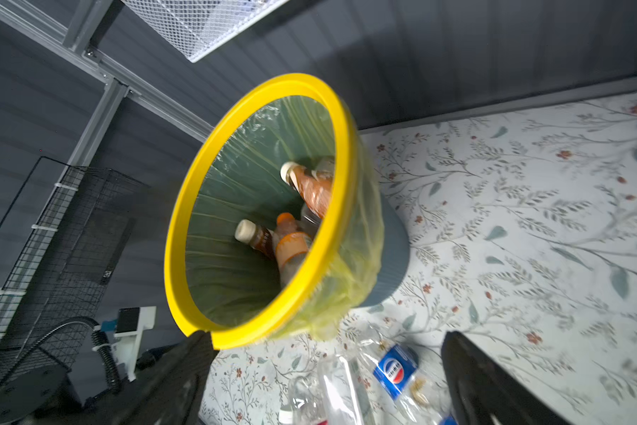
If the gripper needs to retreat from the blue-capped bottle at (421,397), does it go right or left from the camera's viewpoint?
left
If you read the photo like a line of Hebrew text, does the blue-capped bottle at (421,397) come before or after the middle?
before
